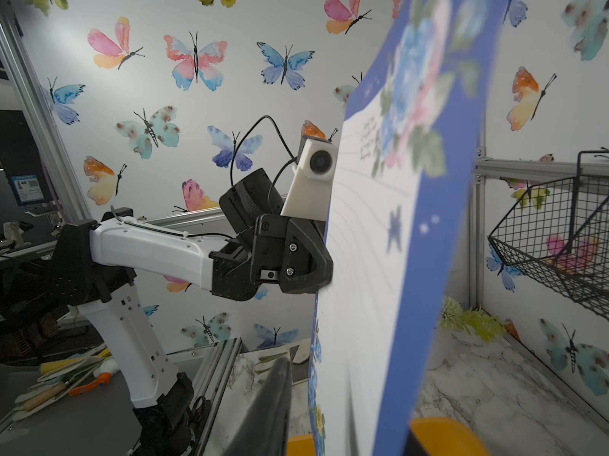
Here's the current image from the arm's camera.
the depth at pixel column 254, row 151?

Roughly 69.4 cm

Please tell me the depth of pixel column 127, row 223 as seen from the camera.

Roughly 36.4 cm

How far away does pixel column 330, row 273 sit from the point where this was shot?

Roughly 16.3 cm

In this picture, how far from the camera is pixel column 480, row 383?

Roughly 51.4 cm

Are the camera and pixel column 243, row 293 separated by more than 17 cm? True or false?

True

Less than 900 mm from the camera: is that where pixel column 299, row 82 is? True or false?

True

